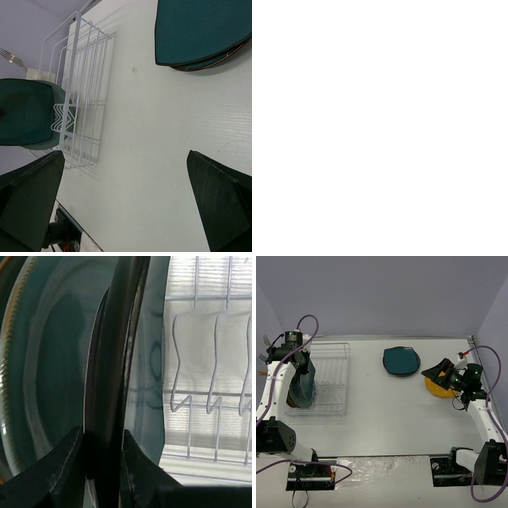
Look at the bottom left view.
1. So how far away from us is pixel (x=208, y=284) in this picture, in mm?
328
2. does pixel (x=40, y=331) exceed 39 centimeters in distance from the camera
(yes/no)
No.
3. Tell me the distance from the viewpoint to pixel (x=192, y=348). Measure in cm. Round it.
35
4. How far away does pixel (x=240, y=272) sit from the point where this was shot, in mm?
319
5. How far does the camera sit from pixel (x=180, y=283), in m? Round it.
0.33
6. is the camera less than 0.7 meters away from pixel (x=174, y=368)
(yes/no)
Yes.
